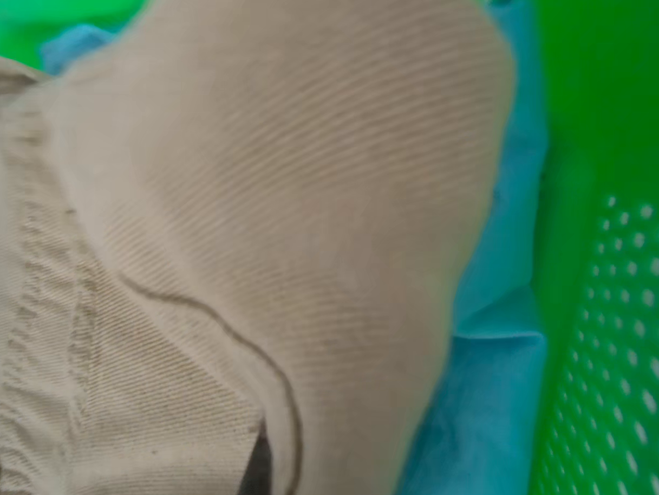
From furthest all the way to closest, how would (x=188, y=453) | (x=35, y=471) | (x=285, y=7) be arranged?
(x=35, y=471)
(x=188, y=453)
(x=285, y=7)

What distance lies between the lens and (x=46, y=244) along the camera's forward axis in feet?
0.393

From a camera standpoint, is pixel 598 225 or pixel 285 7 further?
pixel 598 225

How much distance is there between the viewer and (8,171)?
0.119 meters

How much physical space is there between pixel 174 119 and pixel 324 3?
35 mm

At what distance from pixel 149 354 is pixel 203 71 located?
0.081 metres

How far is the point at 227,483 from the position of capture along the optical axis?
0.325 feet

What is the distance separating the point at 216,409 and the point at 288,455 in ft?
0.136

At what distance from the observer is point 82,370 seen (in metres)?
0.120

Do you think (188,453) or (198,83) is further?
(188,453)

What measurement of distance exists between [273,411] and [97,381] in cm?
8.2

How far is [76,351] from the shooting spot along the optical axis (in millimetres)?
120

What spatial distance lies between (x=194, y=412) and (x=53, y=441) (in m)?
0.066

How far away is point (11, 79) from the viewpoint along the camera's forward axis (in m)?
0.129

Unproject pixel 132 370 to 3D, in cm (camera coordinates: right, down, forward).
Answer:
(-6.2, 3.6, 11.2)

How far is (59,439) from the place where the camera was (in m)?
0.125

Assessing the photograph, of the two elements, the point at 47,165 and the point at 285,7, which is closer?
the point at 285,7

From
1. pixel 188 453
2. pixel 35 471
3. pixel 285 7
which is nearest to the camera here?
pixel 285 7

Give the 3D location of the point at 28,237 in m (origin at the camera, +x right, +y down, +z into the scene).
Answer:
(-0.104, -0.003, 0.119)

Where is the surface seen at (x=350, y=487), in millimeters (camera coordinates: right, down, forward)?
(4, 43, 73)

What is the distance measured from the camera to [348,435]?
69 mm

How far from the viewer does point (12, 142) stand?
0.381 ft
